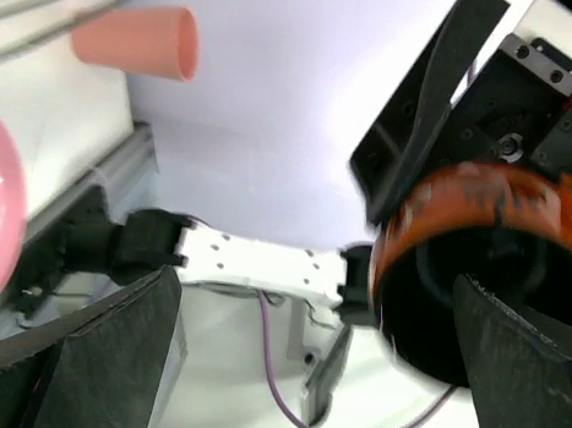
The mug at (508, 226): left or right of the hand? right
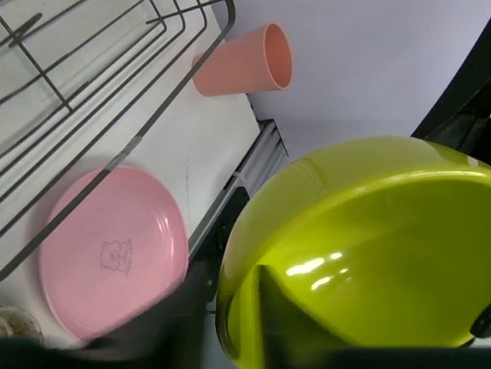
The dish rack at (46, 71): left or right of the hand? left
